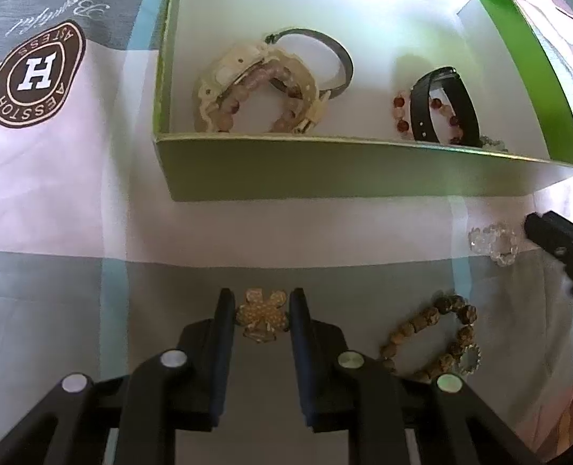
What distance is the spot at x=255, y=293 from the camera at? About 4.7in from the camera.
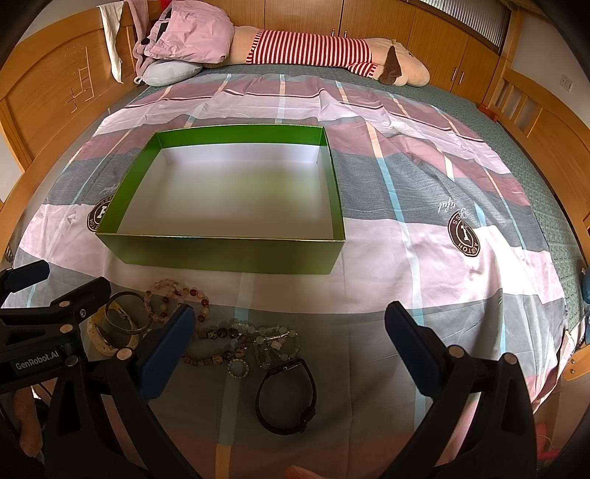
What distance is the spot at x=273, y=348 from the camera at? About 8.3in from the camera.
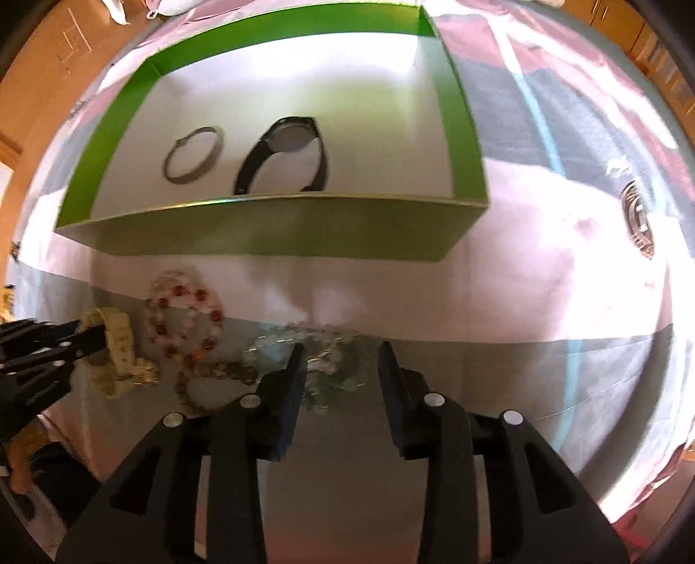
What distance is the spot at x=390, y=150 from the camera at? About 6.5in from the camera.
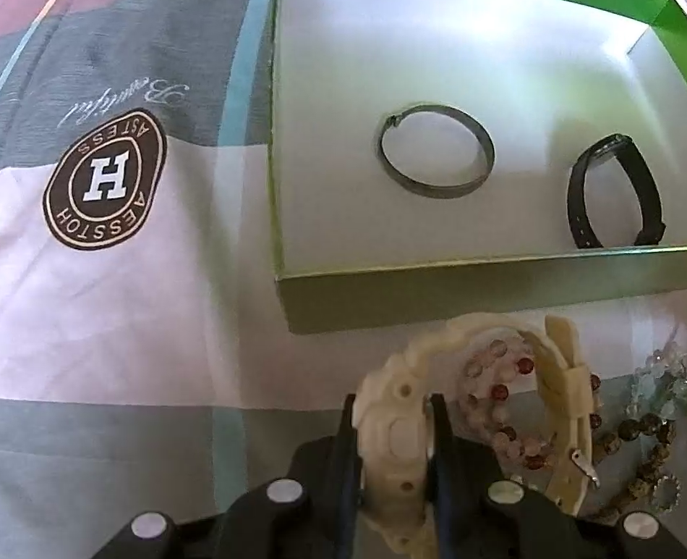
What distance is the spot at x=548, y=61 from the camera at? About 10.1in from the camera.
